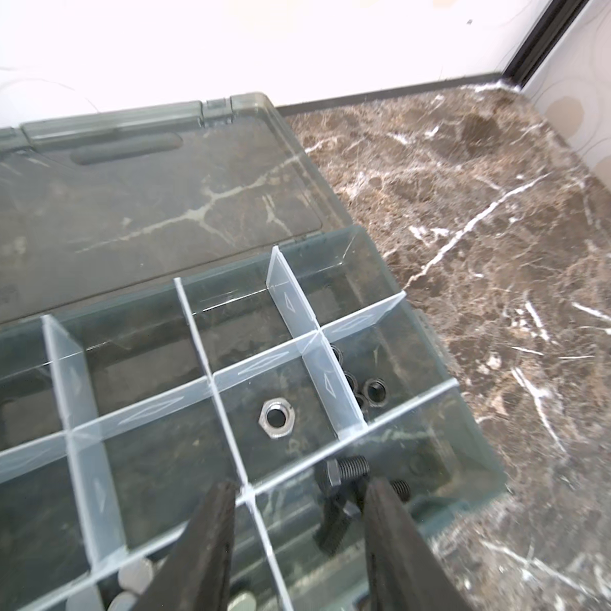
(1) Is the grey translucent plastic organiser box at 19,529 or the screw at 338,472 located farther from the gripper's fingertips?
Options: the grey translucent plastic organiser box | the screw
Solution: the grey translucent plastic organiser box
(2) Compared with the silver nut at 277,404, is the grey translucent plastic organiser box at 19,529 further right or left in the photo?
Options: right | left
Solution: left
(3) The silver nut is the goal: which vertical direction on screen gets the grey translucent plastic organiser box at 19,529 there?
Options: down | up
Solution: up
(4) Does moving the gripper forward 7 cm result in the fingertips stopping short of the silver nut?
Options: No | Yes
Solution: Yes
